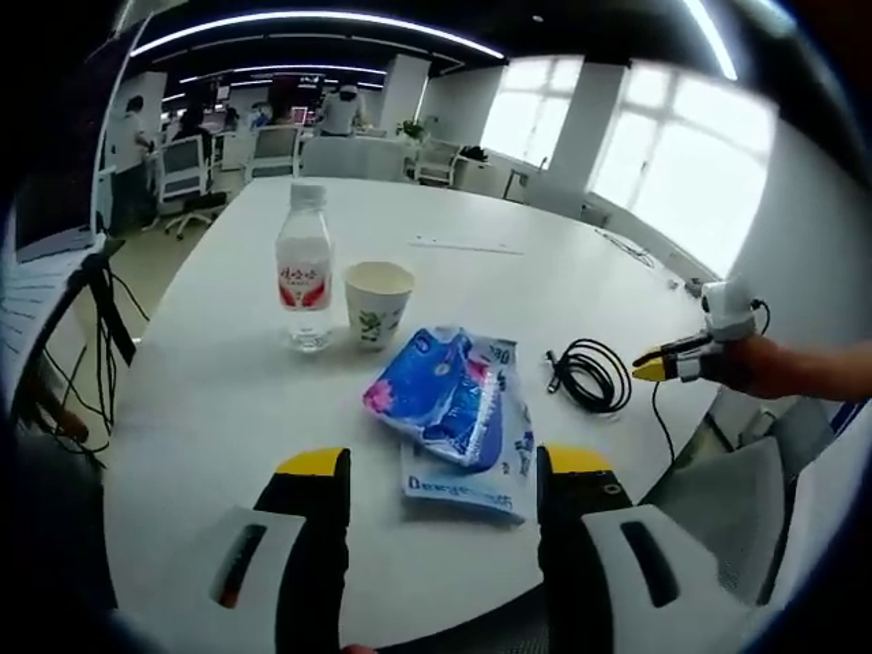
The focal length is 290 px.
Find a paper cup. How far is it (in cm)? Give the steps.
Pixel: (383, 278)
Edges: (378, 262), (378, 349)
Span in the image = 349 - 262 = 87 px
True span: about 9.6 cm
Distance from the camera = focal length * true span / span in the image = 290 * 9.6 / 87 = 32.0 cm
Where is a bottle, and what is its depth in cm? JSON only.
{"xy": [304, 248], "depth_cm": 21.3}
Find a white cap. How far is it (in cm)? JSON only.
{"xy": [304, 194], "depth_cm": 19.3}
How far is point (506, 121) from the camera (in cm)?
353.1
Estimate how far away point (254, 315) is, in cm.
30.2
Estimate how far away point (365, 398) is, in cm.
22.6
